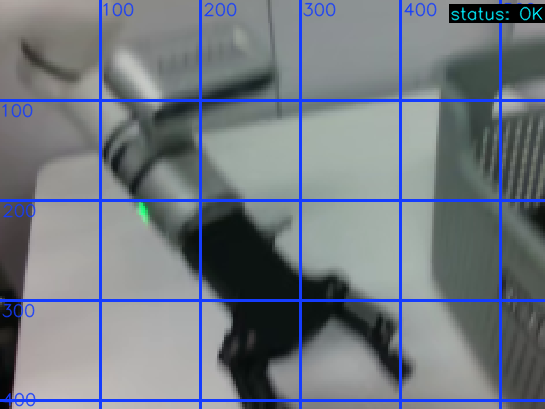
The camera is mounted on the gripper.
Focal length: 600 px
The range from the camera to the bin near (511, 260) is 35.1 centimeters.
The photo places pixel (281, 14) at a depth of 71.1 centimeters.
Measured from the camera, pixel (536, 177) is 51.5 centimeters away.
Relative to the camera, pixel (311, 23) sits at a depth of 72.7 centimeters.
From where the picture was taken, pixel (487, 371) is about 42.3 centimeters away.
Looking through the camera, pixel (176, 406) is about 44.4 centimeters away.
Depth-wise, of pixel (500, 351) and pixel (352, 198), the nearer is pixel (500, 351).
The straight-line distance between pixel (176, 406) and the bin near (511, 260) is 25.5 centimeters.
